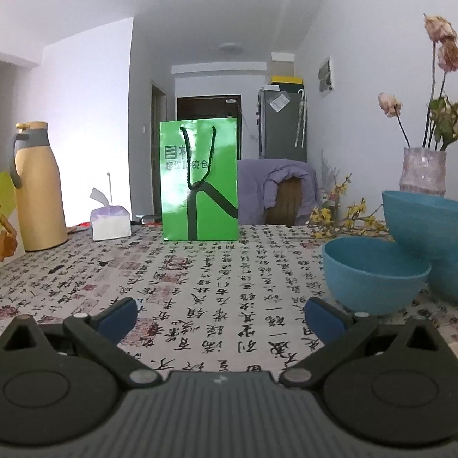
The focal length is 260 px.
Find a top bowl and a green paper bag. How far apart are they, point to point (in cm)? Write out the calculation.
Top bowl: pixel (431, 226), depth ≈ 24.0 cm
Green paper bag: pixel (197, 151), depth ≈ 58.4 cm
Gap in the image plane ≈ 35.3 cm
Depth gap = 58.4 - 24.0 = 34.4 cm
Total distance = √(gap in the image plane² + depth gap²) = √(35.3² + 34.4²) = 49.3 cm
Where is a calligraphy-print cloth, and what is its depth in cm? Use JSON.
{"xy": [219, 305], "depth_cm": 34.8}
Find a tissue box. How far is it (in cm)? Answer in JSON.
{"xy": [109, 221], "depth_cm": 63.8}
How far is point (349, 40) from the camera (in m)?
1.456
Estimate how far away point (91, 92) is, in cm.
257.5
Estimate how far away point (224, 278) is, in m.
0.436
